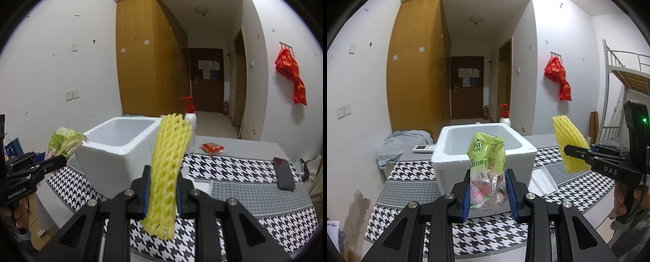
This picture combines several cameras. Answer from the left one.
Q1. What's the 3D distance the spot at pixel column 129, row 86 to the spot at pixel column 158, row 69? No need to be exact.
A1. 46 centimeters

Q2. How far from the camera would you say the spot at pixel column 76, row 203 is? No need to be exact.
A2. 24 centimeters

Q3. the spot at pixel column 225, row 70 or the spot at pixel column 124, row 93 nearer to camera
A3. The spot at pixel column 124, row 93

Q4. How far are the spot at pixel column 246, row 77 and the spot at pixel column 214, row 155 from each other? No need to be exact.
A4. 193 centimeters

Q5. Less than 300 centimeters between the lens and the spot at pixel column 129, row 86? Write 1 for yes and 0 for no.
A5. 1

Q6. What distance separates the spot at pixel column 124, row 93 from the spot at pixel column 76, row 203? No need to be exact.
A6. 160 centimeters

Q7. Tell me how far into the scene the spot at pixel column 214, row 155 sits, measured from the camera. No need to be exact.
A7. 42 centimeters

Q8. So how far away from us is the spot at pixel column 158, row 69 in this picture? No need to be exact.
A8. 138 centimeters

